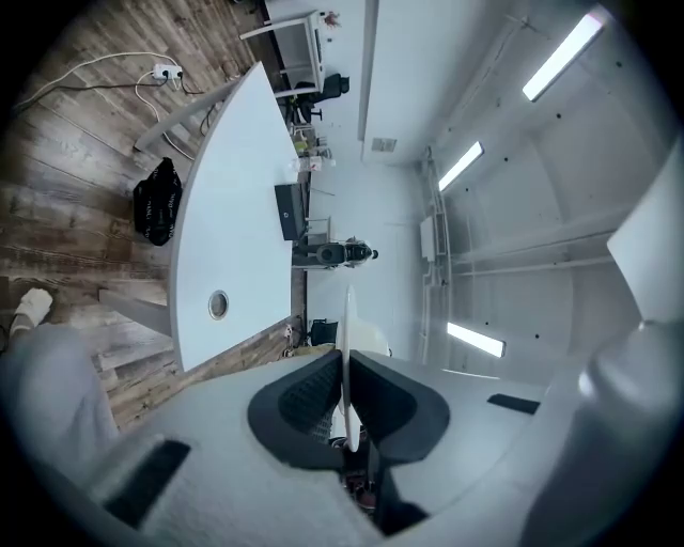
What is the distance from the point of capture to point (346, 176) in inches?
133.39

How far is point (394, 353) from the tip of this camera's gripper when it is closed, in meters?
3.798

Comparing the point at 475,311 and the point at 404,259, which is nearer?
the point at 475,311

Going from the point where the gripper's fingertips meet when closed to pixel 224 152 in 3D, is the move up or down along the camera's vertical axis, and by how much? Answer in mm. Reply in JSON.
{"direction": "up", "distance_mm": 305}

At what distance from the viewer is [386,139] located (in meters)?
2.640

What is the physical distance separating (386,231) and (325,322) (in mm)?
2274

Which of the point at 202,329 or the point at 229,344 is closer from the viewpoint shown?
the point at 202,329

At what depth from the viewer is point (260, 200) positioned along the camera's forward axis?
0.435 m

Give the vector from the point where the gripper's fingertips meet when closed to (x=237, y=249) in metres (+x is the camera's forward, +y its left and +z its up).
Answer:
(0.228, 0.250, 0.107)

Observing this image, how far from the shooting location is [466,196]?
2268 millimetres

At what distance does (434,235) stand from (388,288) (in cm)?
140.1

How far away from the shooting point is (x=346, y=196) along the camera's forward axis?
3.383m

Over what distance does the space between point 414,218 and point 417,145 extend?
5.208 ft

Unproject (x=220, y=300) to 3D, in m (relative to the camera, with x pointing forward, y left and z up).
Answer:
(0.276, 0.241, -0.057)

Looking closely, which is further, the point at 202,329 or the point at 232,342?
the point at 232,342

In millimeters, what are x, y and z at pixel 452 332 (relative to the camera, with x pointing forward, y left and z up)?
(2107, -1695, -927)

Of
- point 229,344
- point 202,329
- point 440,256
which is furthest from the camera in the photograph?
point 440,256

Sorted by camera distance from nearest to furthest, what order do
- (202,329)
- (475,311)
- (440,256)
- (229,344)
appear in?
(202,329)
(229,344)
(475,311)
(440,256)

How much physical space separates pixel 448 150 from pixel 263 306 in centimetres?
369.0

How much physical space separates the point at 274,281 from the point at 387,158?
13.028ft

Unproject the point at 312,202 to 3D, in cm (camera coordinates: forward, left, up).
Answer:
(338.8, 64.3, 155.3)

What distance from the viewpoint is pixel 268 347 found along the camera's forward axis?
5.769 ft

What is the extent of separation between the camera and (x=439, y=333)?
3.050 m

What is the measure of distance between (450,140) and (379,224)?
83.58 inches

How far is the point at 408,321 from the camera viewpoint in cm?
329.2

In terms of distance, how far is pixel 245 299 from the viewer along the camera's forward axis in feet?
1.200

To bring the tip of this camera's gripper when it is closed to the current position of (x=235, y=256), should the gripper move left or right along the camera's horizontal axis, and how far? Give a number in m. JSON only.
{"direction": "left", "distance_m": 0.249}
